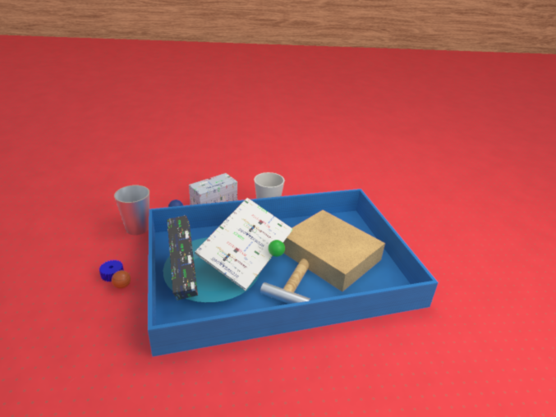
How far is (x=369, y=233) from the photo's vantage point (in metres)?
1.146

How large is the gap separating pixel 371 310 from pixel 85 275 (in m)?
0.654

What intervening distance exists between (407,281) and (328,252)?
0.203m

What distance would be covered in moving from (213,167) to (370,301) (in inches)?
30.62

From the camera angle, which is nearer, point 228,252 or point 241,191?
point 228,252

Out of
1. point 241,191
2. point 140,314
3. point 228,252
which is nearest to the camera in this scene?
point 140,314

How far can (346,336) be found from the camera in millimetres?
851

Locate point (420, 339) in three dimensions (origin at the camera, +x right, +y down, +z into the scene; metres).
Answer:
(0.292, 0.269, 0.853)

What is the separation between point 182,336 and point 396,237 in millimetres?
560

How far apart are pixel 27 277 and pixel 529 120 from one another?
7.118 ft

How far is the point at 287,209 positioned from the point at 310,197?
2.93 inches

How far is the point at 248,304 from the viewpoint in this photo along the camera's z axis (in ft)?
2.973

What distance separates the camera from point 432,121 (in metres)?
1.911

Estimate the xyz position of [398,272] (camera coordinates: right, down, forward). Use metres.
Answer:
(0.298, 0.157, 1.018)

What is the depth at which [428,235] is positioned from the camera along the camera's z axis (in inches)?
45.46

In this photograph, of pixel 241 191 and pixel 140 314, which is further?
pixel 241 191

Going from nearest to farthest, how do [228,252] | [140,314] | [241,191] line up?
[140,314] < [228,252] < [241,191]

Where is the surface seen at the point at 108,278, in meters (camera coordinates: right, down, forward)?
(-0.386, 0.160, 0.941)

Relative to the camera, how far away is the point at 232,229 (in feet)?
3.231

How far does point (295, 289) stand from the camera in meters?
0.931

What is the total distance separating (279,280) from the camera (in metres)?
0.973

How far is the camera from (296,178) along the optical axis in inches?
54.84
